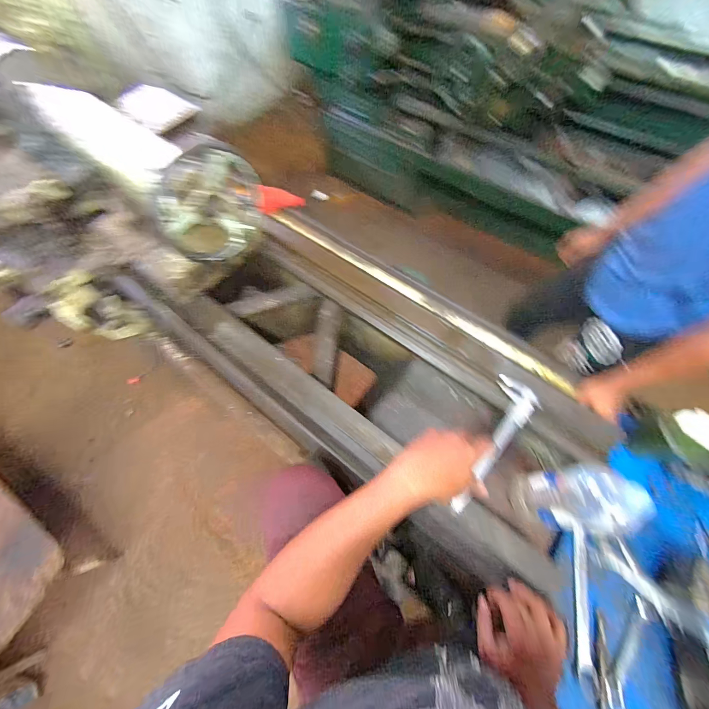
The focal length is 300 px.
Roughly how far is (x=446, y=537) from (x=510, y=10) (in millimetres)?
1802

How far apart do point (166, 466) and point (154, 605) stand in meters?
0.541

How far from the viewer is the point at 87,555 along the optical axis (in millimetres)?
1222

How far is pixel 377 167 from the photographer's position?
195.2 centimetres

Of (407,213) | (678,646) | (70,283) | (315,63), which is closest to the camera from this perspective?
(678,646)

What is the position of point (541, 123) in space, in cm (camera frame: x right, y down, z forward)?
(85.2, -104.9, 138.0)

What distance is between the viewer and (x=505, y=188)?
166.6cm

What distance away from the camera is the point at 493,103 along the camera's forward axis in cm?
144.3

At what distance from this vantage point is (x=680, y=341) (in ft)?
1.977

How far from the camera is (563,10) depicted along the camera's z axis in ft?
3.580

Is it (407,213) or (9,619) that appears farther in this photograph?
(407,213)

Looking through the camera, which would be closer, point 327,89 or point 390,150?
point 327,89

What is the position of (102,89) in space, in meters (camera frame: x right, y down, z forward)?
(-0.985, -1.038, 1.188)

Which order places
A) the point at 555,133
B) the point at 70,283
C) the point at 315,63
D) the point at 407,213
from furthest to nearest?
the point at 407,213 > the point at 315,63 > the point at 555,133 > the point at 70,283

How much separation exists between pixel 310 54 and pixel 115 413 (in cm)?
208.2

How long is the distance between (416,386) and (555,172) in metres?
1.457

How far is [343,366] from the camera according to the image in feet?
4.824

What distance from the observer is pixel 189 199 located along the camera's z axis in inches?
21.68

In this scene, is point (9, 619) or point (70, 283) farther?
point (9, 619)

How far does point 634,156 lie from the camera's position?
120.9 cm

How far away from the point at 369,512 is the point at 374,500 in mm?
14

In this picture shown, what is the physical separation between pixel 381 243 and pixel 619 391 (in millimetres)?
1921

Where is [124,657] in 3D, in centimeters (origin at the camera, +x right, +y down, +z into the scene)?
(-89.8, 118.0, 118.4)
